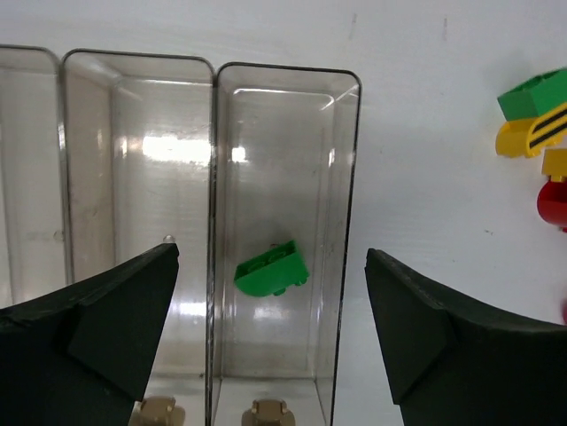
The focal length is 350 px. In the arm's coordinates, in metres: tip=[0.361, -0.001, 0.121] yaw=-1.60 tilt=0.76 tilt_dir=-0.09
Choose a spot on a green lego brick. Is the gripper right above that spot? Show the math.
Green lego brick: at (264, 275)
Going straight down, the gripper lands at: (267, 221)
Error right in the picture ≈ -0.002 m
Error up in the picture ≈ -0.031 m
Picture right, in the arm's axes = (cos(yaw), sin(yaw)) = (cos(-1.60), sin(-1.60)) = (-0.029, -1.000)
Picture up, in the arm's axes = (-sin(yaw), cos(yaw)) = (1.000, -0.029)
Move = error right × picture right + error up × picture up = -0.002 × (-0.029, -1.000) + (-0.031) × (1.000, -0.029) = (-0.031, 0.003) m
Target = tip + move = (0.361, -0.001) + (-0.031, 0.003) = (0.330, 0.002) m
Length of the move = √((-0.031)² + 0.003²) = 0.031 m
Lined up (within 0.02 m)? 0.031 ≥ 0.02, so no
